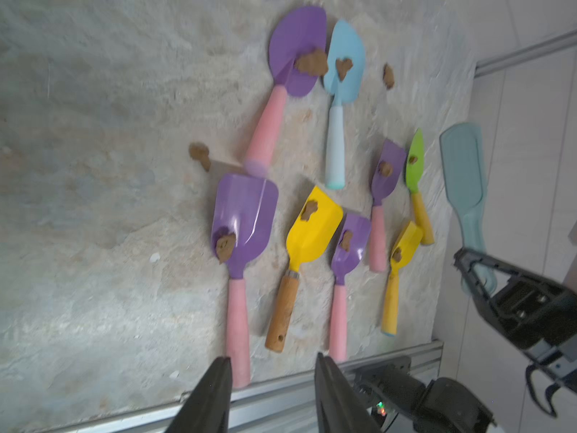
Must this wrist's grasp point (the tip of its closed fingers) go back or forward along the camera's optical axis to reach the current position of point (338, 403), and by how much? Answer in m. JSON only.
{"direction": "back", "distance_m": 0.026}

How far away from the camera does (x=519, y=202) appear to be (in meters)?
0.62

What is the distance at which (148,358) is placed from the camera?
203mm

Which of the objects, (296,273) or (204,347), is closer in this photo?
(204,347)

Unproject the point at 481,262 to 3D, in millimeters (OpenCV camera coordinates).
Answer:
(203, 46, 265)

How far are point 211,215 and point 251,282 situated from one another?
0.281 ft

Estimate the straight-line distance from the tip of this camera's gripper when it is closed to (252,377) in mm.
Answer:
225

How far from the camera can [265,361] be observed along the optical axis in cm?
28.9

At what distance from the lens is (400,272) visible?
49.0 cm

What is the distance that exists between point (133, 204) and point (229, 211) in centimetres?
8.1

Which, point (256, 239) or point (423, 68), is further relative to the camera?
point (423, 68)

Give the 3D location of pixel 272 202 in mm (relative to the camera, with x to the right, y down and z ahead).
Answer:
(-18, -13, 259)

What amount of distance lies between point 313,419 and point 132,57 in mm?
459

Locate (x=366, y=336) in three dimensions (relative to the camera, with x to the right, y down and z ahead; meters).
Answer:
(0.136, 0.197, 0.425)

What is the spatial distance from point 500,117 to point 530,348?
2.171 feet

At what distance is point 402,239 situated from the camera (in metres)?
0.46

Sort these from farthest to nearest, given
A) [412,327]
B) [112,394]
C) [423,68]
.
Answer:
[412,327] → [423,68] → [112,394]

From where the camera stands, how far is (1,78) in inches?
5.66

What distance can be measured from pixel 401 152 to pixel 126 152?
396mm

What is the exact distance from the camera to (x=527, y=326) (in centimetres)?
23.8

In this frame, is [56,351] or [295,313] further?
[295,313]

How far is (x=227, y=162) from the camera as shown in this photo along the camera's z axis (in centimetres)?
24.2

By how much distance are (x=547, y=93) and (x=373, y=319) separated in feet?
2.18

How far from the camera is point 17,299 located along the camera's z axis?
0.15 m

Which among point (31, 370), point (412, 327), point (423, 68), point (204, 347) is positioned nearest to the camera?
point (31, 370)

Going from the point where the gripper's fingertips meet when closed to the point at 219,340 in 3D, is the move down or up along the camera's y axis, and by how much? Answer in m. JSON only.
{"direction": "down", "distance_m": 0.067}

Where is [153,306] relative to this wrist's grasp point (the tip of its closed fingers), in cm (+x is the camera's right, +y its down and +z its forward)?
(-11.4, 2.0, 11.1)
